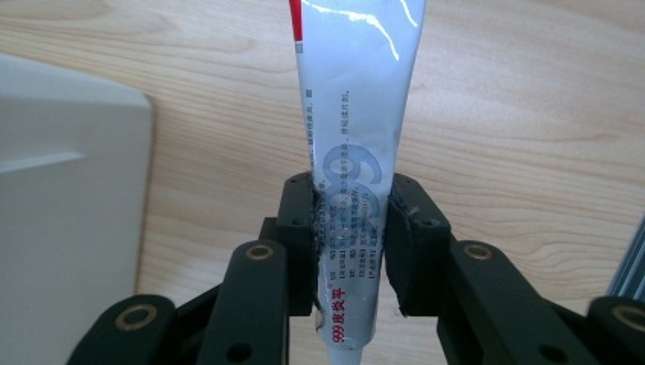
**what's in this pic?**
A wrist or hand-held gripper camera view of a white squeeze tube with red and dark Chinese printing between black jaws, with a wood-grain surface below and a white object at the left.

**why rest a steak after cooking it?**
Resting lets the juices settle so less runs out when you cut it.

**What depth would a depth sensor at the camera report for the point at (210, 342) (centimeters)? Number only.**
4.9

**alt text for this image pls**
A white tube with Chinese text between two black gripper fingers, above a light wood-grain surface.

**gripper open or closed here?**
It's closed around the tube, so the fingers are held apart by it rather than fully shut.

